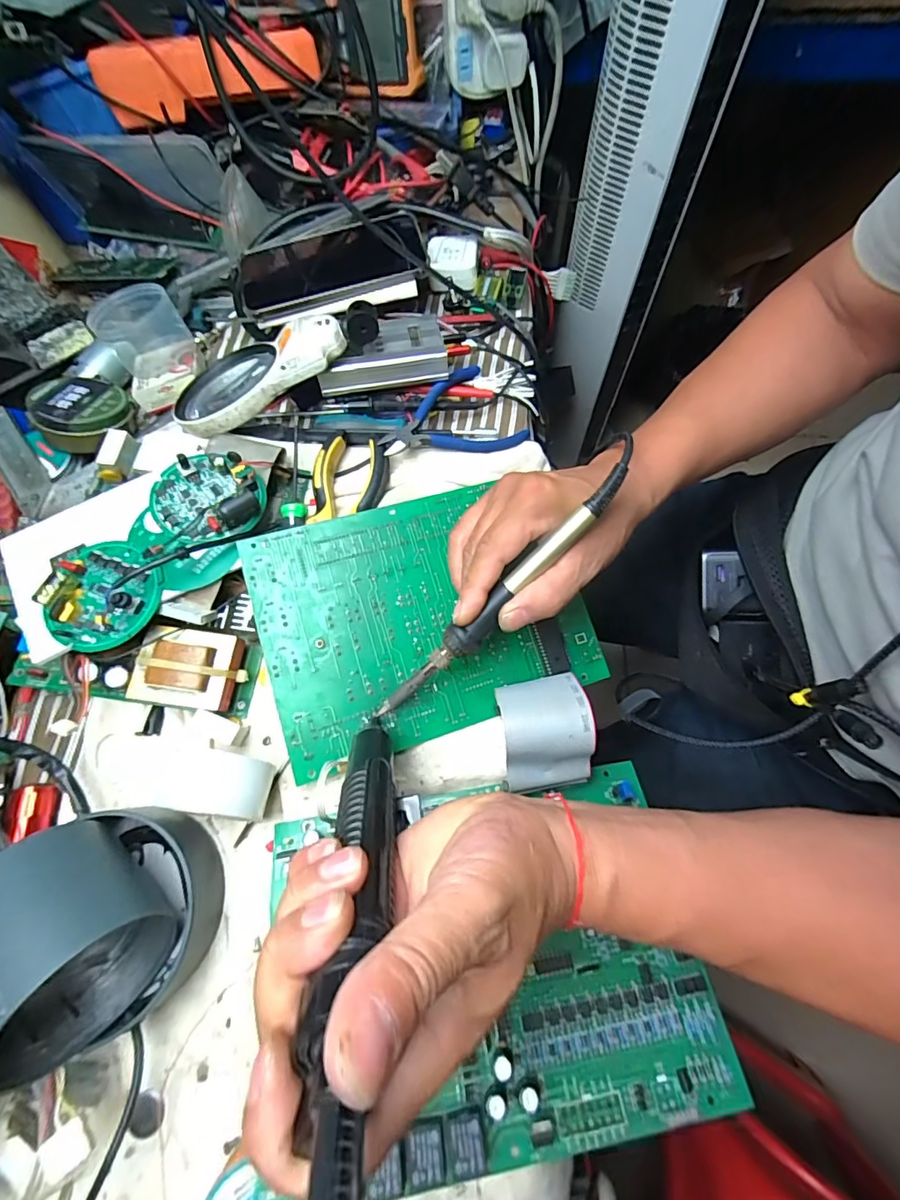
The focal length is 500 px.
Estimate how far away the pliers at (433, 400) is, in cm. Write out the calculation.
Edges: (383, 441), (522, 441)
Real span across the view ~ 10.9 cm
Span in pixels = 522 - 383 = 139 px
Distance from the camera = focal length * real span / span in pixels = 500 * 10.9 / 139 = 39.2 cm
